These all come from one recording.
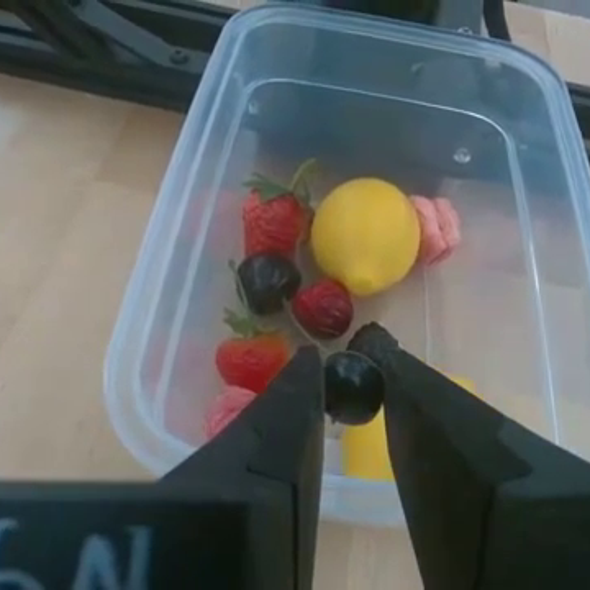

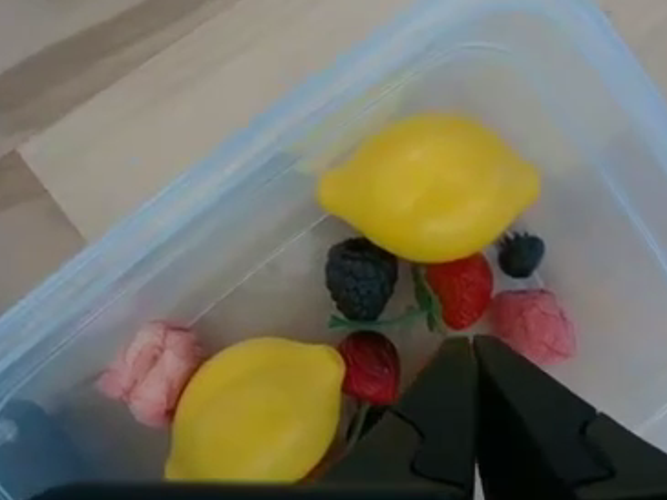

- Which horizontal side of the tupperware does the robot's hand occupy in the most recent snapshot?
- Left.
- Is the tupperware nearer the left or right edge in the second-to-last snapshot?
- Right.
